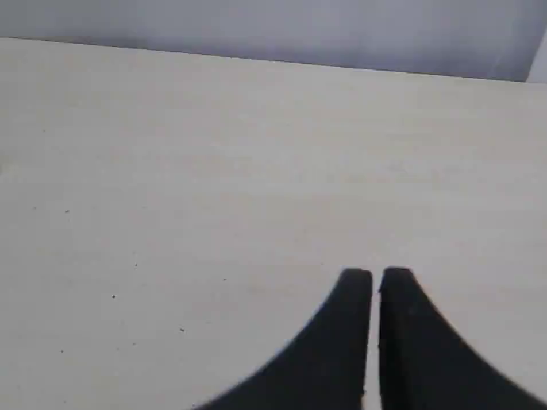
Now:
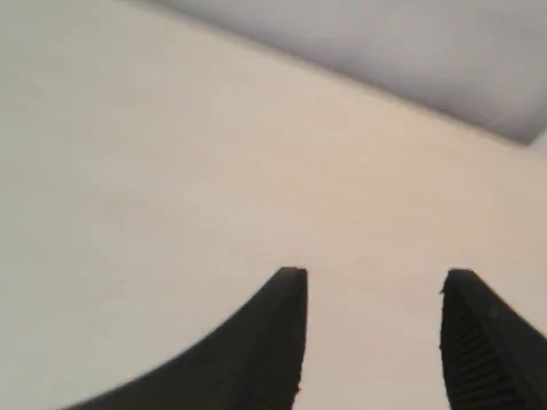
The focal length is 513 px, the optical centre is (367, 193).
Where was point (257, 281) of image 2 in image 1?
[313, 180]
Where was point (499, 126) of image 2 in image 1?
[492, 73]
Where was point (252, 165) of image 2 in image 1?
[287, 124]
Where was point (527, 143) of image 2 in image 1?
[524, 80]
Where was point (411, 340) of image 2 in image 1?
[460, 197]
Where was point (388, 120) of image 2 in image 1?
[394, 87]
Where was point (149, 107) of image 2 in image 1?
[195, 106]
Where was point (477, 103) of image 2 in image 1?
[465, 57]
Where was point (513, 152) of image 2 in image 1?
[513, 89]
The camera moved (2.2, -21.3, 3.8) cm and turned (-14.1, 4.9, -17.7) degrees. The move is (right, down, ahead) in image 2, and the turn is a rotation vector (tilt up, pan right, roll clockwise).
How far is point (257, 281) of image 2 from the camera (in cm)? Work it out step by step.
In image 1: (313, 180)
Lens distortion: small
Corrected for the turn = (313, 180) rotated by (14.1, -4.9, 17.7) degrees = (292, 27)
Shift in y = 27 − 281 = -254 px
Pixels from centre = 27 − 193 = -166 px
Depth = (focal length × move down − pixels from centre × move ahead) ÷ shift = (513 × (-21.3) − (-166) × 3.8) ÷ (-254) = (-10926.9 − (-630.8)) ÷ (-254) = -10296.1 ÷ (-254) = 40.5 cm
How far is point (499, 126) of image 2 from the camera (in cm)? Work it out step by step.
In image 1: (492, 73)
Lens distortion: small
Corrected for the turn = (492, 73) rotated by (14.1, -4.9, 17.7) degrees = (508, -23)
Shift in y = -23 − 126 = -149 px
Pixels from centre = -23 − 193 = -216 px
Depth = (focal length × move down − pixels from centre × move ahead) ÷ shift = (513 × (-21.3) − (-216) × 3.8) ÷ (-149) = (-10926.9 − (-820.8)) ÷ (-149) = -10106.1 ÷ (-149) = 67.8 cm
